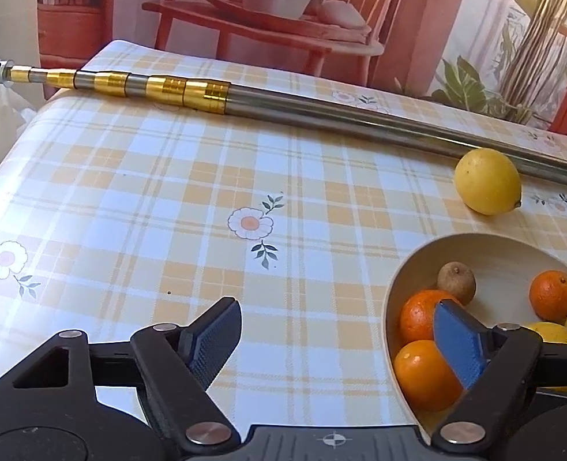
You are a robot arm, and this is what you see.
Estimate the camera's range to the surface at (153, 268). I need it in cm. Round it. Answer in a sentence.
It's roughly 26 cm from the lens.
From the camera's point of view, is the surface at (251, 382) more than 14 cm away?
yes
Between the surface at (251, 382) and the surface at (428, 49), how far is it? I need it in cm. Round it. Answer in a sentence.
My estimate is 73 cm.
Estimate depth: the surface at (521, 32). I need it in cm. Round it. Answer in a sentence.
I'd say 67 cm.
How far is it from the surface at (519, 139) over to the surface at (292, 224)? I need it in cm. Round it. Tell me briefly.
About 37 cm, straight-line.
dist the surface at (521, 32) to the surface at (63, 456)? I need it in cm. Round it. Answer in a sentence.
It comes to 88 cm.
Relative to the camera, is the surface at (63, 456) nearer than the surface at (519, 139)?
yes
